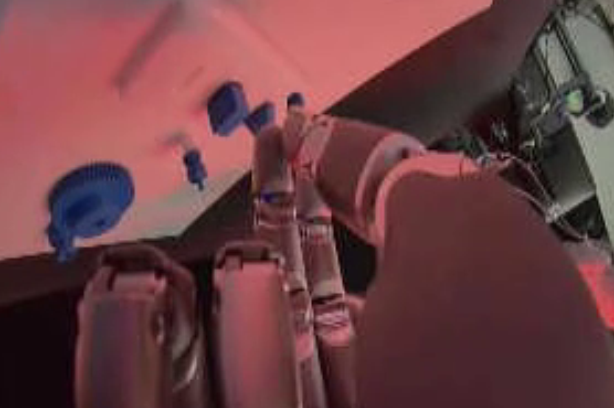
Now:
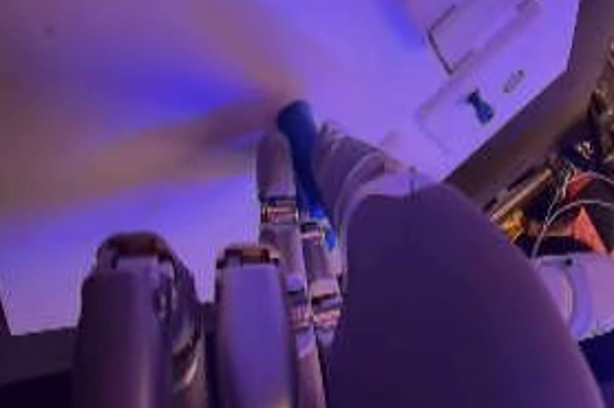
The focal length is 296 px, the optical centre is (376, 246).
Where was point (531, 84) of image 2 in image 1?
[437, 3]
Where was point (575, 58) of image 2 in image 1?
out of view
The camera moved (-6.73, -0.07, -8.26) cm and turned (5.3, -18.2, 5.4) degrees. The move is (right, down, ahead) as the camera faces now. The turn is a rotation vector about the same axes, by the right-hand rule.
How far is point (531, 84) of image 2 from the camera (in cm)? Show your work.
Match in image 1: (437, 3)
Lens distortion: too large to triangulate
Estimated depth ≈ 26.3 cm
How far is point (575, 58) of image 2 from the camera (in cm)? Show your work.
Match in image 1: out of view, so can't triangulate
Estimated depth ≈ 27.4 cm
